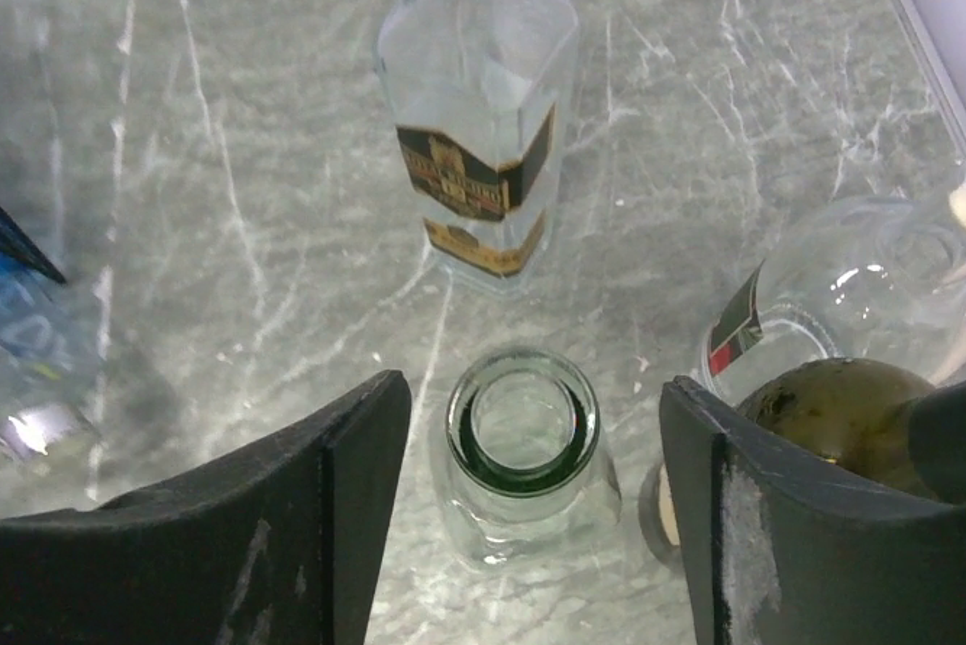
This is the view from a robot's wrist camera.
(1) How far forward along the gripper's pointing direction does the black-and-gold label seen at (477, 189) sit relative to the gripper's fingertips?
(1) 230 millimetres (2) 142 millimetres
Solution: 2
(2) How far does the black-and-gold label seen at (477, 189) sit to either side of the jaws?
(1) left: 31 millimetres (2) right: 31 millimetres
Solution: 1
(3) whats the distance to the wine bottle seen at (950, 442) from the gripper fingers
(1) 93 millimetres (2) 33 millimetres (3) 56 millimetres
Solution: 1
